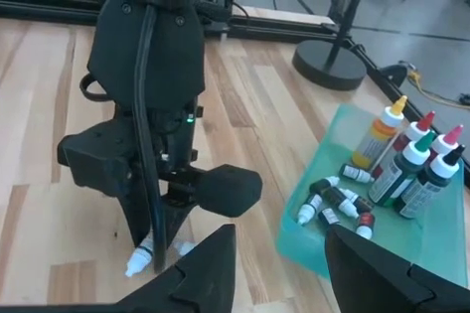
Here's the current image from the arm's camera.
The span of the bottle @ (431, 182) from edge to edge is 3.3 centimetres.
The longest visible dimension of the bottle @ (431, 182) is 11.3 centimetres.
